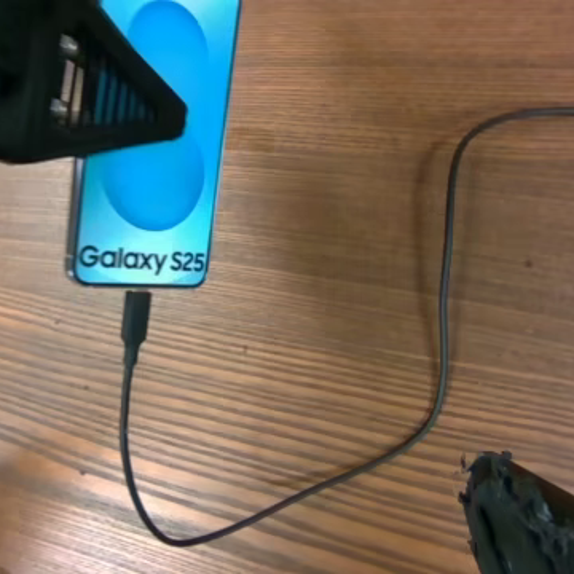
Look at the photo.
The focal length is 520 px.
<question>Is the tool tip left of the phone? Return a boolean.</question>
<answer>False</answer>
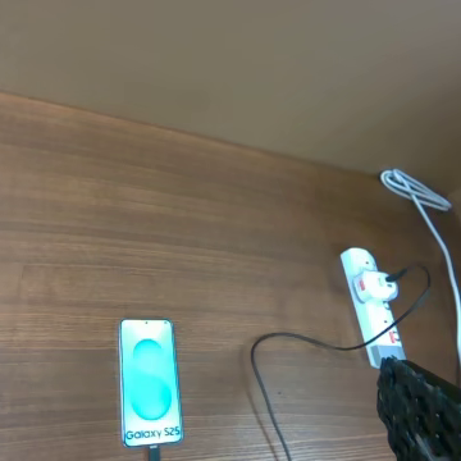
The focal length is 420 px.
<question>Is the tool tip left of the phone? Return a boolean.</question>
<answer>False</answer>
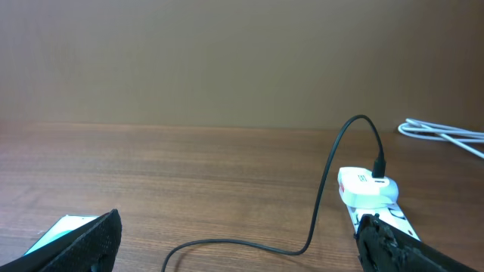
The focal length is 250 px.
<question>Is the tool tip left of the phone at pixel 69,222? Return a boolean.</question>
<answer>False</answer>
